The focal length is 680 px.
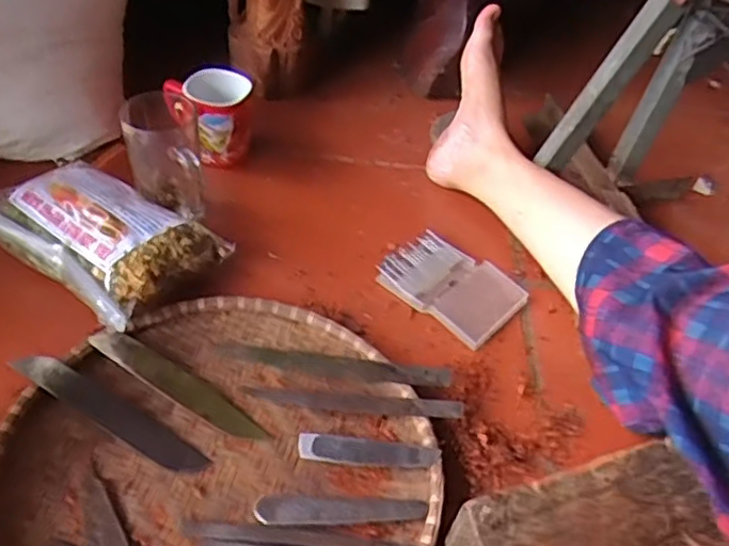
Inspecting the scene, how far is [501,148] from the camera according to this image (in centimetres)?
76.6

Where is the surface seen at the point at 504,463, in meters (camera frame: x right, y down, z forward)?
(0.117, 0.159, 0.572)

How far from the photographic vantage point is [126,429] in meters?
0.553

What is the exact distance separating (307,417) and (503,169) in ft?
1.177

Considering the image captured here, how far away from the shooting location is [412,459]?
547mm

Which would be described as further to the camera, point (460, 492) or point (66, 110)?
point (66, 110)

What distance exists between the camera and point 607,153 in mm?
825

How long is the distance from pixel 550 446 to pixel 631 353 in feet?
0.376

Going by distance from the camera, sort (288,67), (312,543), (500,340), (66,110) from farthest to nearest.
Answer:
(288,67), (66,110), (500,340), (312,543)

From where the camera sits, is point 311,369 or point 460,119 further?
point 460,119

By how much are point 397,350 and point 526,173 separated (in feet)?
0.826

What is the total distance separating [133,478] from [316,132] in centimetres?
49.8

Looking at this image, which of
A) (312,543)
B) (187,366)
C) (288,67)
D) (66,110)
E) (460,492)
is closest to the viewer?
(312,543)

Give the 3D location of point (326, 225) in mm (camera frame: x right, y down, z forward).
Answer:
(-44, -54, 768)

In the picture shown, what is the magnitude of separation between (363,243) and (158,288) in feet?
0.779

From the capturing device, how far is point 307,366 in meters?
0.619

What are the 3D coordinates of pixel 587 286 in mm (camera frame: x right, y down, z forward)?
(203, 12, 626)

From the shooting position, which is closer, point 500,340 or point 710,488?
point 710,488

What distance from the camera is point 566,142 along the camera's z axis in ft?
2.440

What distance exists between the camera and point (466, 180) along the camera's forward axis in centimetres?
80.0

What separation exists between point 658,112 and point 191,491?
600 mm

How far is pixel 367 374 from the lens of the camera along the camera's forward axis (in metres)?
0.612

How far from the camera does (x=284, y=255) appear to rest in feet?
2.411
